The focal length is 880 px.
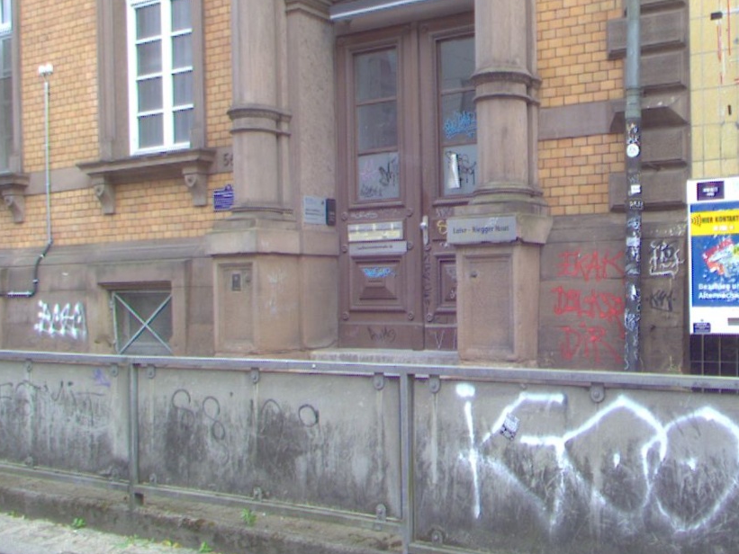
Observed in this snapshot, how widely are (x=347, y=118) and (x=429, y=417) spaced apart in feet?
17.1

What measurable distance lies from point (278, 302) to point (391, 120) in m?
2.85

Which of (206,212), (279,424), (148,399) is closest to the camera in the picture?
(279,424)

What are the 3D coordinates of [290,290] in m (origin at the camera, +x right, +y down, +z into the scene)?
(-0.71, 0.13, 8.44)

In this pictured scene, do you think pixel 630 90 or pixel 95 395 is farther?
pixel 630 90

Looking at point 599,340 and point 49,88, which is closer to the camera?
point 599,340

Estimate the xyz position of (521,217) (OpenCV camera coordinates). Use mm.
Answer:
(1142, -434, 6535)

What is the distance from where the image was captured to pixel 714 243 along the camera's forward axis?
568 cm

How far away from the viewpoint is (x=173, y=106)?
392 inches

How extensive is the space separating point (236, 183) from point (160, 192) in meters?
1.07

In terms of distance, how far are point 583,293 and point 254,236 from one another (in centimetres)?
309

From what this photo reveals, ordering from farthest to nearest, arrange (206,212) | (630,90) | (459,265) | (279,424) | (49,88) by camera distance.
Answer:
(49,88), (206,212), (459,265), (630,90), (279,424)

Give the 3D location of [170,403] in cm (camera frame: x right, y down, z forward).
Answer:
(-115, 72, 541)

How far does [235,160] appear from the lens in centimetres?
906

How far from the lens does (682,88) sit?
6320 mm

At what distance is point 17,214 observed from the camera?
36.8ft

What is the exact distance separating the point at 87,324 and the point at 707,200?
690 cm

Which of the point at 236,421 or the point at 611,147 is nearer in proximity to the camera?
the point at 236,421

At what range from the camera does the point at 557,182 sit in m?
6.92

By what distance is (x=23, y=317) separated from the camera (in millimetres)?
10736

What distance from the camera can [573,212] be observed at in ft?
22.5

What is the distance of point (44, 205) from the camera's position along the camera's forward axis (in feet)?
35.7

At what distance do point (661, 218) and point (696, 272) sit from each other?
74 centimetres
